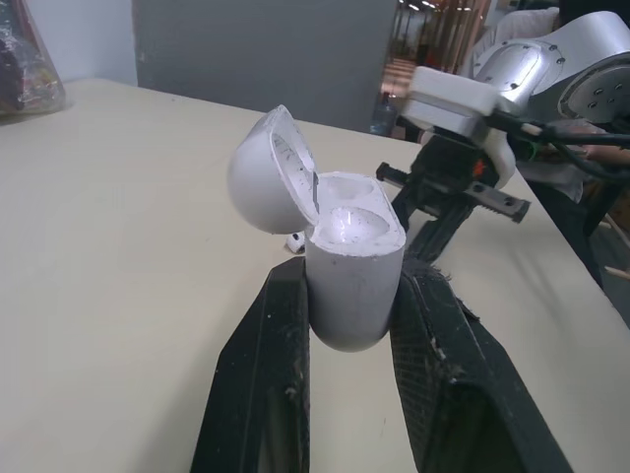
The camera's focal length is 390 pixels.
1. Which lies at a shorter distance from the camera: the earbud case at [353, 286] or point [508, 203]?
The earbud case at [353, 286] is nearer.
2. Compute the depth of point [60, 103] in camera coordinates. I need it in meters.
Around 0.531 m.
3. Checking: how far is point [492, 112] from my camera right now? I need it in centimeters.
I'd say 19.5 cm.
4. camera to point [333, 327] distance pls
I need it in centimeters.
8.1 cm, roughly.
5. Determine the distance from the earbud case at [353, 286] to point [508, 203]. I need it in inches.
That's roughly 8.0 in.
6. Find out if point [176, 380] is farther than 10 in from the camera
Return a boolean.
false
